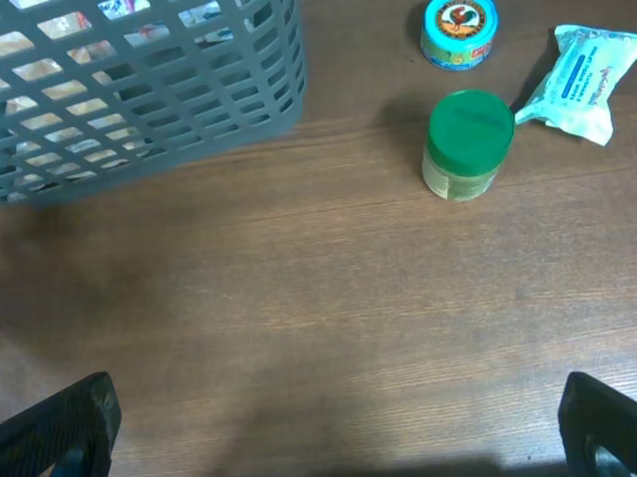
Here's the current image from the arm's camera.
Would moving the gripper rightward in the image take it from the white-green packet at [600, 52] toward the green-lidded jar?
no

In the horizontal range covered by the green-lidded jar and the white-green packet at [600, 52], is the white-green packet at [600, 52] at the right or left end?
right

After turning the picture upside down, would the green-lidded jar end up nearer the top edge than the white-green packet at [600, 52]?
yes

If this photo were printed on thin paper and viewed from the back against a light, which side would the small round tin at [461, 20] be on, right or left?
left

